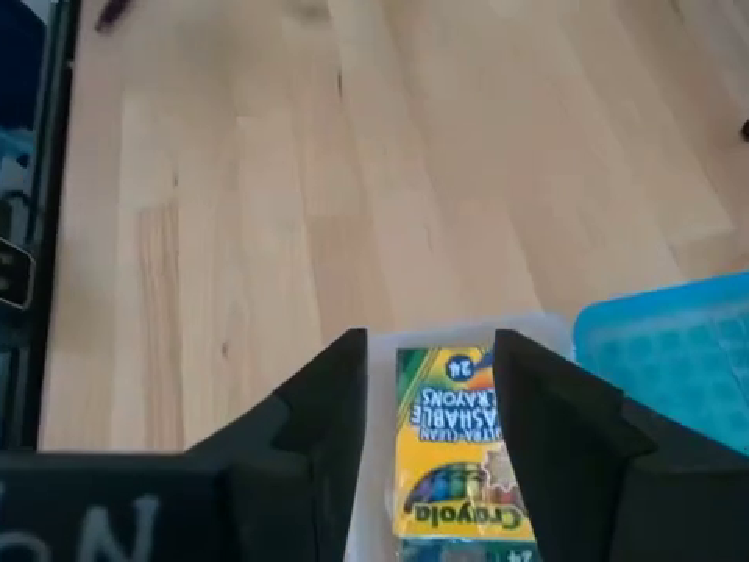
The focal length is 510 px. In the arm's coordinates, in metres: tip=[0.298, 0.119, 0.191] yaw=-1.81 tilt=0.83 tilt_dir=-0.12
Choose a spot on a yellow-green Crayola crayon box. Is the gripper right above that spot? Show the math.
Yellow-green Crayola crayon box: pixel (453, 453)
Going straight down, the gripper lands at: (438, 464)
Error right in the picture ≈ 0.008 m
Error up in the picture ≈ 0.005 m
Picture right, in the arm's axes = (cos(yaw), sin(yaw)) = (cos(-1.81), sin(-1.81)) = (-0.237, -0.972)
Picture up, in the arm's axes = (-sin(yaw), cos(yaw)) = (0.972, -0.237)
Move = error right × picture right + error up × picture up = 0.008 × (-0.237, -0.972) + 0.005 × (0.972, -0.237) = (0.003, -0.009) m
Goal = tip + move = (0.298, 0.119) + (0.003, -0.009) = (0.301, 0.110) m
Length of the move = √(0.003² + (-0.009)²) = 0.009 m
Lined up (within 0.02 m)? 0.009 < 0.02, so yes
